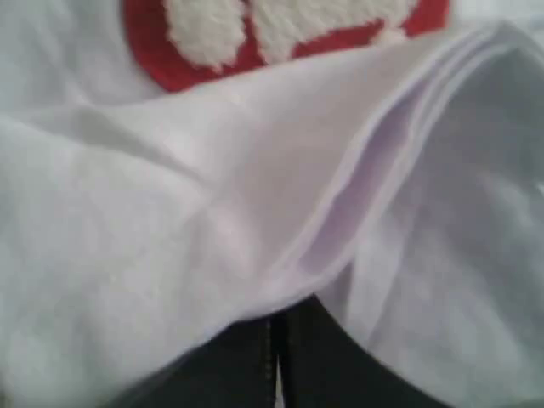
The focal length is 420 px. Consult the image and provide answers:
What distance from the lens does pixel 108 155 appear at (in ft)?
0.342

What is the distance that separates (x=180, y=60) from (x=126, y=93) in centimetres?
1.6

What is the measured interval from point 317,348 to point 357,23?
77 millimetres

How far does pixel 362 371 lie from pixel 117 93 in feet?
0.269

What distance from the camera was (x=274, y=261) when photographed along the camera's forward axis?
10.9 centimetres

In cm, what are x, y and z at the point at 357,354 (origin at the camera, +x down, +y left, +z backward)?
(2.9, -1.5, -7.3)

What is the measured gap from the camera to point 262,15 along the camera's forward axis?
0.099 metres

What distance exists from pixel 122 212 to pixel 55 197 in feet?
0.051

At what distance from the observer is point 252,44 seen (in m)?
0.102

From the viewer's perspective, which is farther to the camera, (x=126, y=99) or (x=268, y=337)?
(x=126, y=99)

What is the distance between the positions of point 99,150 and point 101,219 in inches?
0.68

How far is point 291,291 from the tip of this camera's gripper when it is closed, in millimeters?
23

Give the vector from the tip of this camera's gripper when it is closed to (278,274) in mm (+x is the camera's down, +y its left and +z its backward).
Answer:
(-9, 0, 12)

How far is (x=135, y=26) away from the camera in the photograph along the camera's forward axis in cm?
9.7

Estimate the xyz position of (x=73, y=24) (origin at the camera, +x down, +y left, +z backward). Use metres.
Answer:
(-0.037, 0.045, -0.097)

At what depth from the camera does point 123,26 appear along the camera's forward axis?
97mm

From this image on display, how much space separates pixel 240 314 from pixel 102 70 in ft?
0.216

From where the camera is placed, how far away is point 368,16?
0.342 ft

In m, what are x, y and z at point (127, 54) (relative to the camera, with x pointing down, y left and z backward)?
(-0.031, 0.034, -0.100)

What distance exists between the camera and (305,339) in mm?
78

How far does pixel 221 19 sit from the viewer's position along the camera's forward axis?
3.80 inches

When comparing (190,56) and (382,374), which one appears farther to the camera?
(190,56)

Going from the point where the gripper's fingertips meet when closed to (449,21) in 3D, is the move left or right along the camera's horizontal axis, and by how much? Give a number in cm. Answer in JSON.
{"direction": "right", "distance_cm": 4.5}

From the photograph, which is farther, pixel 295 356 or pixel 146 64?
pixel 146 64
